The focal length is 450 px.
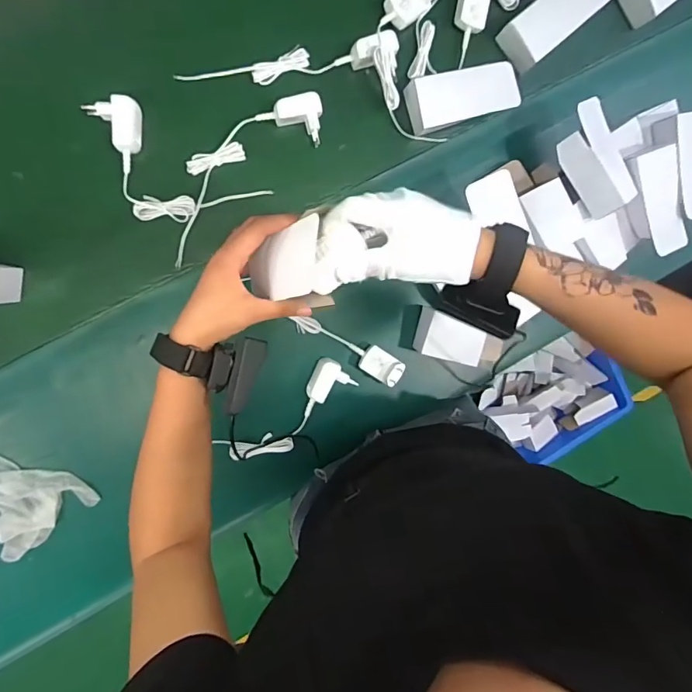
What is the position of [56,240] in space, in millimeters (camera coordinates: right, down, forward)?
(-398, -145, 625)

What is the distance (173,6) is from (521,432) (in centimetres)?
113.6

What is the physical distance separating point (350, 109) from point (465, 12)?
8.25 inches

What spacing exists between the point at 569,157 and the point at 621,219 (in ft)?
0.478

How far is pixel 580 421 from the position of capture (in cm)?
122.7

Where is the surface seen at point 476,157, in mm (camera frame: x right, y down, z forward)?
(193, -278, 672)

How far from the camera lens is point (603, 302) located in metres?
0.344

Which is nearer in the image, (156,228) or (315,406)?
(315,406)

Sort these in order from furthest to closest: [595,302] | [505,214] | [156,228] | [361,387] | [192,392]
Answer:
[156,228] > [361,387] > [505,214] > [192,392] > [595,302]

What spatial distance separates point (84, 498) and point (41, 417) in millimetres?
122

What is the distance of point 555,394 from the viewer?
1145 mm

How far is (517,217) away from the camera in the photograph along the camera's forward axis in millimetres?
594

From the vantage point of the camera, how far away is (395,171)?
0.644m

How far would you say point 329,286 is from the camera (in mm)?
387

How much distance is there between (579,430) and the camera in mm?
1214

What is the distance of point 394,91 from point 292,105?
0.455ft

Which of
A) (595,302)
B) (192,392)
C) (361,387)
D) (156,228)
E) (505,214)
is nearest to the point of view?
(595,302)

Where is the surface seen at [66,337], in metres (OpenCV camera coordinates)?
(-0.372, -0.011, 0.605)

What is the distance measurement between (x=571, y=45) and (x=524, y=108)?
0.367 feet

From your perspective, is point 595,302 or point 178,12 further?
point 178,12

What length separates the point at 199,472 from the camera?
0.408 m

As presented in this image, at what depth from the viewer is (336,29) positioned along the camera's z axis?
2.174 feet

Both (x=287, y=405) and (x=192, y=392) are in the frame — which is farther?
(x=287, y=405)
